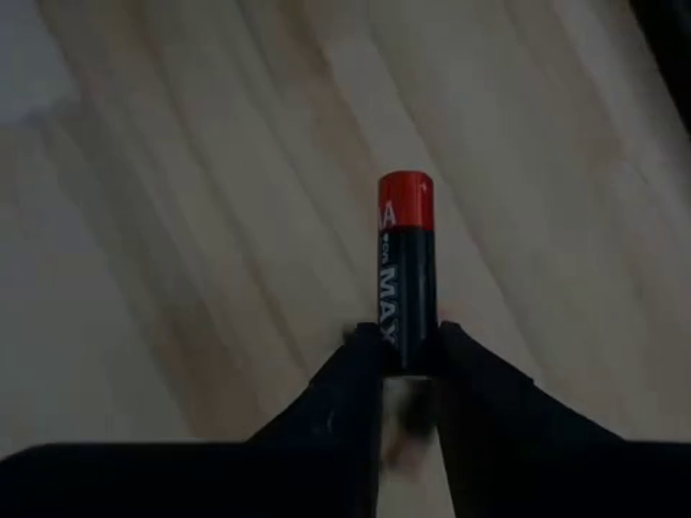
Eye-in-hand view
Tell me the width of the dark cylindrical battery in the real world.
13 mm.
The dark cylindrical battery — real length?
46 mm.
